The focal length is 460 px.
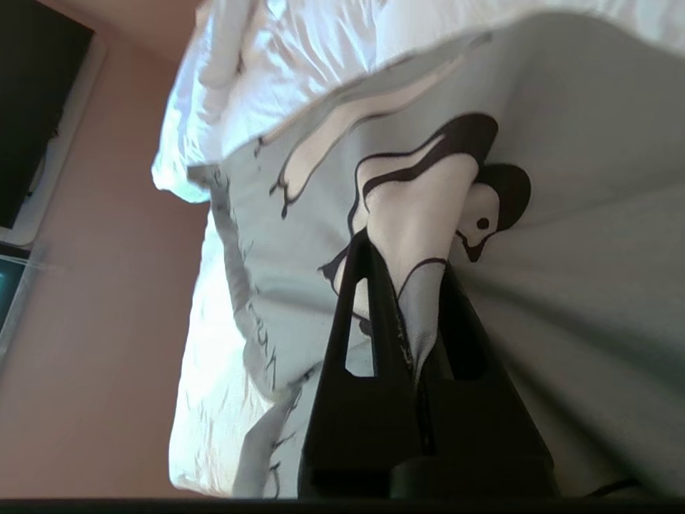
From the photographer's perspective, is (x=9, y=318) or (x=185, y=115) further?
(x=9, y=318)

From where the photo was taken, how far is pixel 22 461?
185.1cm

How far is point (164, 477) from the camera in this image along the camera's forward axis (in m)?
2.062

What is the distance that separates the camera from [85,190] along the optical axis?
90.39 inches

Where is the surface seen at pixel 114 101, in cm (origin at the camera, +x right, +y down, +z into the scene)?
(-123.0, -83.9, 253.4)

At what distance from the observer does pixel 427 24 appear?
2.131ft

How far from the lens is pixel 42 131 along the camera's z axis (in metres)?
2.143

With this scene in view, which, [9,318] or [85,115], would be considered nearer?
[9,318]

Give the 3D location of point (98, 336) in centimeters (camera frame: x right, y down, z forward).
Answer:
(-109.9, 35.9, 211.1)

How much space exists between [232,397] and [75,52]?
2.155m

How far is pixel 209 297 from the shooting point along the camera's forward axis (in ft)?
4.636

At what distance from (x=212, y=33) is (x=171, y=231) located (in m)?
1.335

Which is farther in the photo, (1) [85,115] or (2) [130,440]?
(1) [85,115]

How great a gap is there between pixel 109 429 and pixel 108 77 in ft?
5.993

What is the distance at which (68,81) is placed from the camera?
2.291m

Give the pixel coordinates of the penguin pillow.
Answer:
(618, 285)

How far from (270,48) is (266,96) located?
110 millimetres

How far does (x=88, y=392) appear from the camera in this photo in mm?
2025
